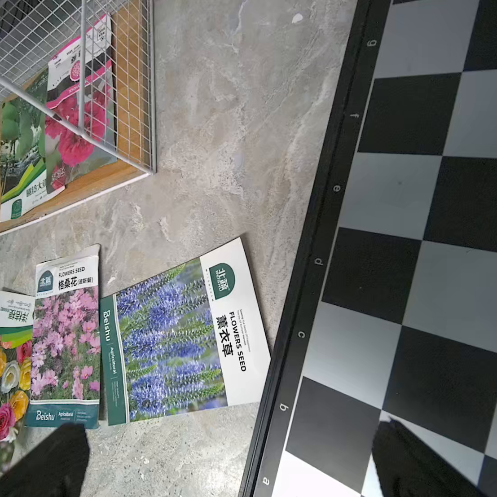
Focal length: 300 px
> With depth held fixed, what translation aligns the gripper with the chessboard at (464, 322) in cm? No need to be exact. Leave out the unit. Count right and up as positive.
11, 0
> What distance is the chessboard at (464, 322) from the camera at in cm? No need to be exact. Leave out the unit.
14
